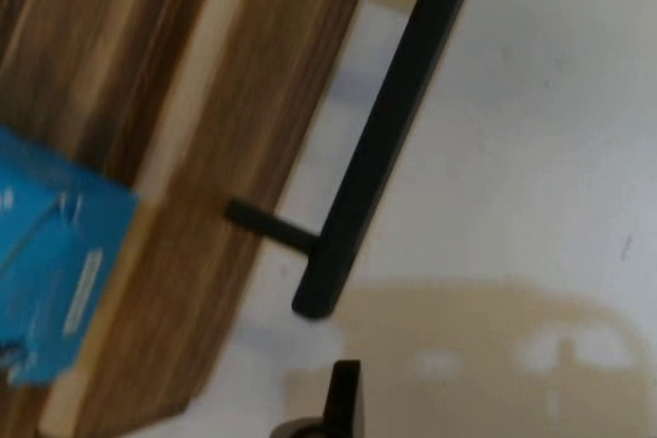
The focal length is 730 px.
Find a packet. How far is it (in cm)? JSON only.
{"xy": [49, 265], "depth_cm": 19.4}
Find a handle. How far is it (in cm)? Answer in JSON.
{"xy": [381, 131], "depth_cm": 28.0}
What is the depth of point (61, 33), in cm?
23.8
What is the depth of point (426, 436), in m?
0.346
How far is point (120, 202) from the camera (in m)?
0.219
